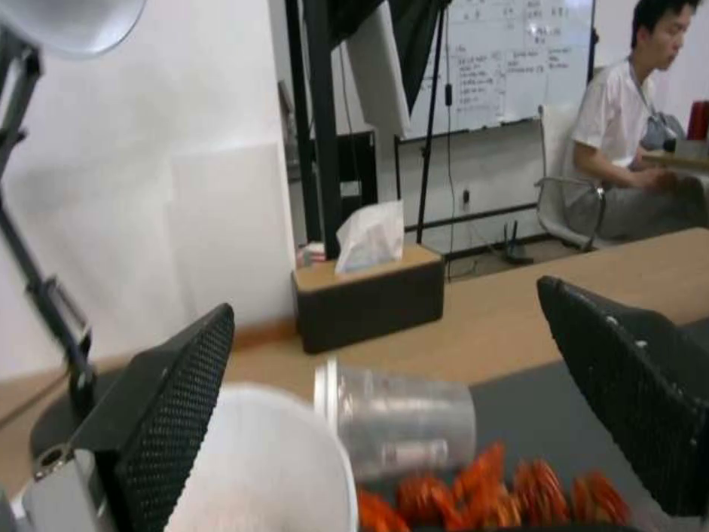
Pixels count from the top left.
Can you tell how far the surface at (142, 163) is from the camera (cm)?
52.7 cm.

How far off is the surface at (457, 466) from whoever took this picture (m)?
0.317 m.

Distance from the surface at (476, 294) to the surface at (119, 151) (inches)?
23.3 in.

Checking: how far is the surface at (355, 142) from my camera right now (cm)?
255.2 cm.

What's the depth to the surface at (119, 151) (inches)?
20.4 in.

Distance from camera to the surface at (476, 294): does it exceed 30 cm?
Yes.

